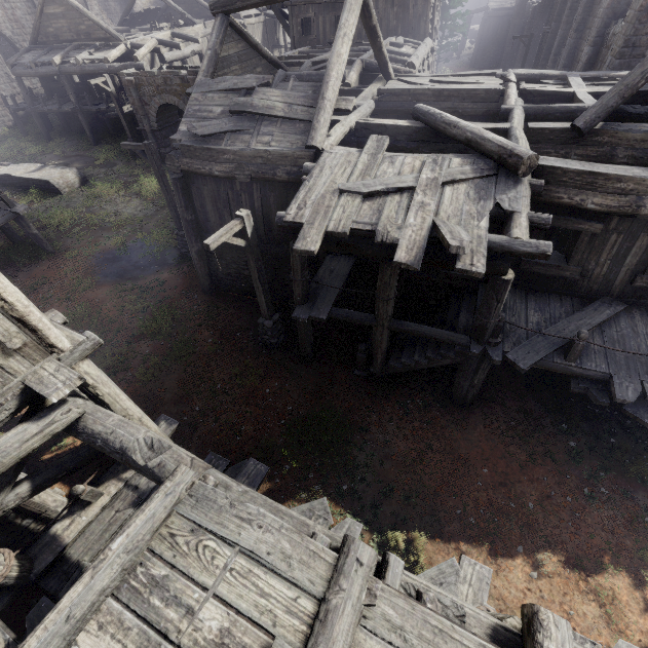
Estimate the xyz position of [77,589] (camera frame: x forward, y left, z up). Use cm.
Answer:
(312, 233, -251)

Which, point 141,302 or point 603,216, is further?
point 141,302

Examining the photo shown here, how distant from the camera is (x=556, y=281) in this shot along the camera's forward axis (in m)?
8.38

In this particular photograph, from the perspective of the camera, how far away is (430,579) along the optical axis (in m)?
5.35

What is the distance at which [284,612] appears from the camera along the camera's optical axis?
3148 millimetres

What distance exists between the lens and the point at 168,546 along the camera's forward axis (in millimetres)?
3553

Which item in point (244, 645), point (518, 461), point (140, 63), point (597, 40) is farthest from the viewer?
point (140, 63)

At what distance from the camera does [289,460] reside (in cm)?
820

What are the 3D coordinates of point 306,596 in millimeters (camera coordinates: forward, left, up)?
(3259, 172, -2688)

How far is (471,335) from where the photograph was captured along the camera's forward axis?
25.3 feet

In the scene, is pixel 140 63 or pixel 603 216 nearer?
pixel 603 216

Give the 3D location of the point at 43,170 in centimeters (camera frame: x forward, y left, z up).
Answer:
(2106, 1798, 981)

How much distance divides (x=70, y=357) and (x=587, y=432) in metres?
11.5

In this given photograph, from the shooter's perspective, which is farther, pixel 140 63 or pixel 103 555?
pixel 140 63

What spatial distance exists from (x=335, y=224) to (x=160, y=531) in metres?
5.64

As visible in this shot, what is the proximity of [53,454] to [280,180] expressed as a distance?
385 inches

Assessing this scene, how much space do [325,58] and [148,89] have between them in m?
12.0

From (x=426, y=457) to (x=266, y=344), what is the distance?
237 inches

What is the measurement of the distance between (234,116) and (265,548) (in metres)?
10.3

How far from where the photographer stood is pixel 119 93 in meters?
22.5

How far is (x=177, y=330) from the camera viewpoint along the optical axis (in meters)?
12.2

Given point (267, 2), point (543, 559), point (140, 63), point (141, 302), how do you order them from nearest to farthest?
point (543, 559) < point (267, 2) < point (141, 302) < point (140, 63)

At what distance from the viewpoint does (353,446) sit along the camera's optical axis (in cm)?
849
